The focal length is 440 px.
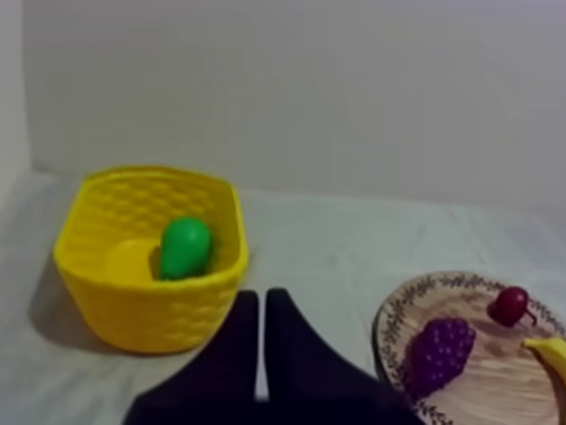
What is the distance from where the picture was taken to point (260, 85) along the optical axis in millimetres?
683

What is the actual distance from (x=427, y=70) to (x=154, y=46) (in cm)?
45.7

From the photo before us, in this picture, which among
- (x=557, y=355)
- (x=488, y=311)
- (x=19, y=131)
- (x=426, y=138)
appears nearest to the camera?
(x=557, y=355)

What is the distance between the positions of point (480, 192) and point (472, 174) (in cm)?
5.1

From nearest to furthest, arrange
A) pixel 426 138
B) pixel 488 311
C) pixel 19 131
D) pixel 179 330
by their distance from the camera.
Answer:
pixel 179 330 < pixel 488 311 < pixel 19 131 < pixel 426 138

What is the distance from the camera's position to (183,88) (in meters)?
0.671

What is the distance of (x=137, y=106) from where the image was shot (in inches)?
26.56

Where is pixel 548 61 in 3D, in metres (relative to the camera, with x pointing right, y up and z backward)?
(0.525, 0.293, -0.704)

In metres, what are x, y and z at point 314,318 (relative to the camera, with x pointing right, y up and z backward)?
(0.039, -0.127, -0.516)

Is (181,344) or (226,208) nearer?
(181,344)

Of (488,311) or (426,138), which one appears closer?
(488,311)

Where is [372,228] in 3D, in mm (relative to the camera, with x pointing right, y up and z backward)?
(148, -27, -715)

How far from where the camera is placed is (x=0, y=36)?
513mm

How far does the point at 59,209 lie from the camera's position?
0.621 metres

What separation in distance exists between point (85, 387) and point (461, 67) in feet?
2.437

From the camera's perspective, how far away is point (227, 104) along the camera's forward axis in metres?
0.692

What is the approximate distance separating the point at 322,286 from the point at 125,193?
0.940ft

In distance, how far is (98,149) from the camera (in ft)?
2.301

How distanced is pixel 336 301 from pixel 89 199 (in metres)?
0.334

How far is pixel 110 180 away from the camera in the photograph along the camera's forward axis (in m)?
0.526

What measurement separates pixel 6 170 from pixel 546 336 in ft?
2.828

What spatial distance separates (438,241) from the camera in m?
0.716

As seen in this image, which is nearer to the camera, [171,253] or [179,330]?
[179,330]
